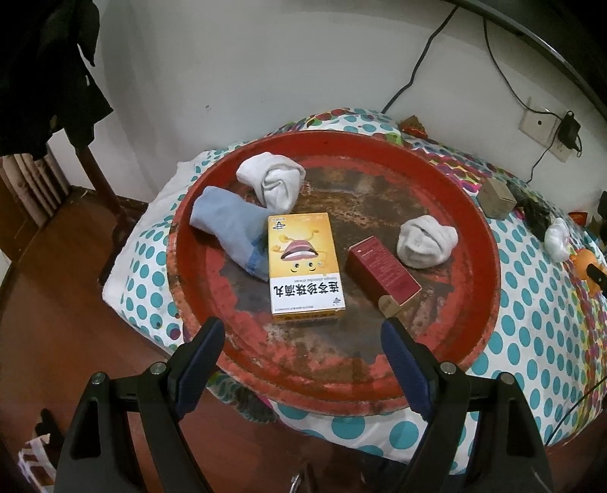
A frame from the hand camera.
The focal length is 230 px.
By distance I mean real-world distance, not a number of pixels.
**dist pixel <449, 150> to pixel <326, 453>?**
Roughly 89.5 cm

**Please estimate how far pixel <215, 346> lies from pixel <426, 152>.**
Roughly 43.4 cm

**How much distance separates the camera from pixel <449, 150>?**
Roughly 36.8 cm

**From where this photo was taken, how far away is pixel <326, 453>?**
Roughly 55.6 cm

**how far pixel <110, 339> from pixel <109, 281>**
Roughly 68.3 cm

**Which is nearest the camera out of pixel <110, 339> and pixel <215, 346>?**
Pixel <215, 346>

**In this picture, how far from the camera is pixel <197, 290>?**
Roughly 18.2 cm

